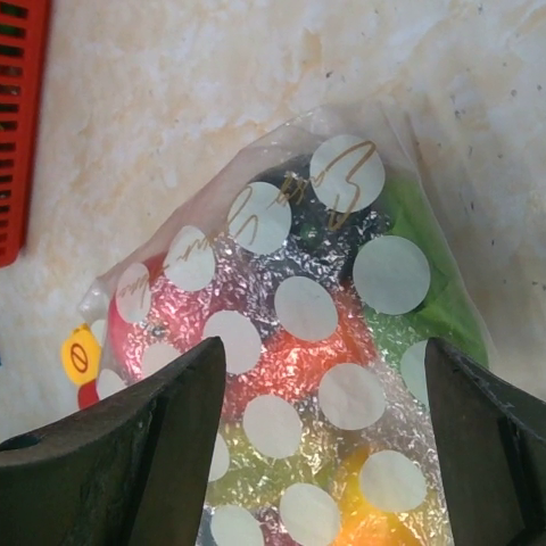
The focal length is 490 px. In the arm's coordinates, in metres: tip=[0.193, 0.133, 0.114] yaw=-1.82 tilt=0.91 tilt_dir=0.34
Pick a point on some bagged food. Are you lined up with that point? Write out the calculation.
Bagged food: at (296, 264)
Spot straight below the gripper: (397, 315)
Offset right in the picture ≈ -0.041 m
Offset up in the picture ≈ 0.018 m
Picture right, in the arm's axes = (cos(yaw), sin(yaw)) = (cos(-1.82), sin(-1.82)) = (-0.247, -0.969)
Picture up, in the arm's axes = (-sin(yaw), cos(yaw)) = (0.969, -0.247)
Move = offset right · picture right + offset up · picture up = -0.041 · (-0.247, -0.969) + 0.018 · (0.969, -0.247) = (0.028, 0.035) m
New position = tip + move = (0.193, 0.133) + (0.028, 0.035) = (0.221, 0.168) m
Length of the move = √(0.028² + 0.035²) = 0.045 m
Lined up (within 0.02 m)? 0.045 ≥ 0.02, so no
